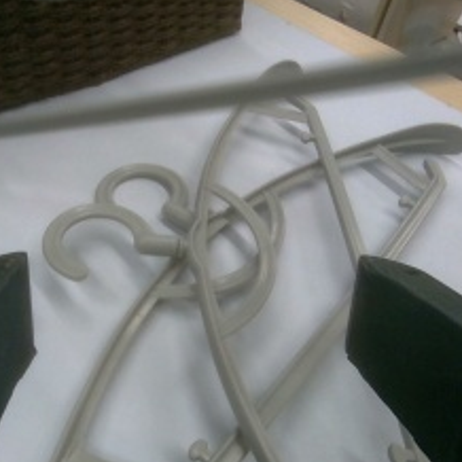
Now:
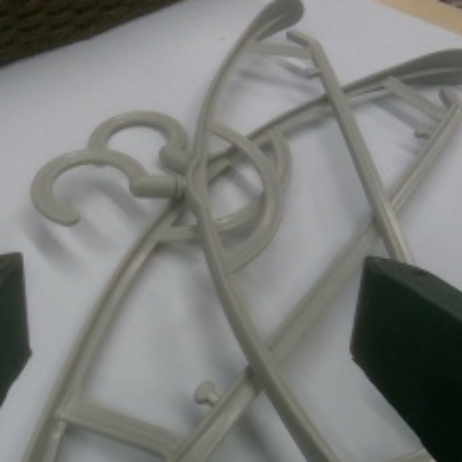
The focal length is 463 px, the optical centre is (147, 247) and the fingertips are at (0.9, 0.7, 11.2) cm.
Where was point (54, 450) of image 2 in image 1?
out of view
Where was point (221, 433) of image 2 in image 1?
out of view
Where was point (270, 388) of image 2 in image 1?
[258, 452]
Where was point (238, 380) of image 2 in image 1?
[229, 440]
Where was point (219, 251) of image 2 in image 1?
[215, 312]
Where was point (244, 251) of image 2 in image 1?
[239, 313]
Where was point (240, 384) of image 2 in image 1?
[231, 444]
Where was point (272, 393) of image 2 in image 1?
[257, 451]
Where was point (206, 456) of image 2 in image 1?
out of view
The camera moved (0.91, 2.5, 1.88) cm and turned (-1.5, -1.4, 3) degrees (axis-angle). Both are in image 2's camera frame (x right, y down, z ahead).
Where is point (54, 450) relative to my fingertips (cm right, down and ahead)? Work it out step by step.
In image 1: out of view, so can't triangulate
Depth ≈ 17.8 cm
Right of the camera = (x − centre x) × depth ÷ focal length = (54 − 147) × 17.8 ÷ 463 = -3.6 cm
Down from the camera = (y − centre y) × depth ÷ focal length = (450 − 247) × 17.8 ÷ 463 = 7.8 cm
Offset = (right, down, depth) − fingertips = (-3.6, 7.8, 17.8) − (0.9, 0.7, 11.2) = (-4.5, 7.1, 6.6) cm
Between the fingers? no
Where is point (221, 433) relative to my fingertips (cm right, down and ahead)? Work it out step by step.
In image 1: out of view, so can't triangulate
Depth ≈ 17.5 cm
Right of the camera = (x − centre x) × depth ÷ focal length = (221 − 147) × 17.5 ÷ 463 = 2.8 cm
Down from the camera = (y − centre y) × depth ÷ focal length = (433 − 247) × 17.5 ÷ 463 = 7.0 cm
Offset = (right, down, depth) − fingertips = (2.8, 7.0, 17.5) − (0.9, 0.7, 11.2) = (1.9, 6.3, 6.3) cm
Between the fingers? no
